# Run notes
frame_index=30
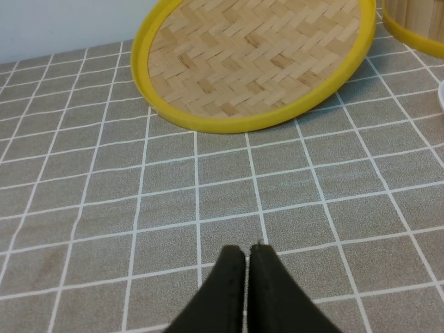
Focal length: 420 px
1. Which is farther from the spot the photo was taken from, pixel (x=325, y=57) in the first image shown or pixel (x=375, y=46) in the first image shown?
pixel (x=375, y=46) in the first image shown
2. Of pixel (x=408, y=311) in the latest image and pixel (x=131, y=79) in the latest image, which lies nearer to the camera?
pixel (x=408, y=311) in the latest image
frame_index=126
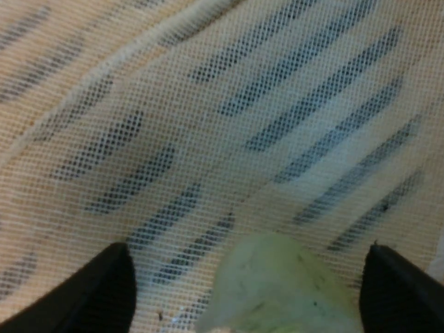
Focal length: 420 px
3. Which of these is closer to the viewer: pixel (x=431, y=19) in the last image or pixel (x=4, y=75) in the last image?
pixel (x=4, y=75) in the last image
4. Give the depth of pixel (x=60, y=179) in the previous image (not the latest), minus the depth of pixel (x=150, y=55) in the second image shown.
259 millimeters
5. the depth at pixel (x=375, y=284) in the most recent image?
about 105 millimeters
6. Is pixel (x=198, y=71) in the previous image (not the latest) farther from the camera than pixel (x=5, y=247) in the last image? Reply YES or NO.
YES
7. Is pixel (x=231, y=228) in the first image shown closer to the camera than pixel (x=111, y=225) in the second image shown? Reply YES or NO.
NO
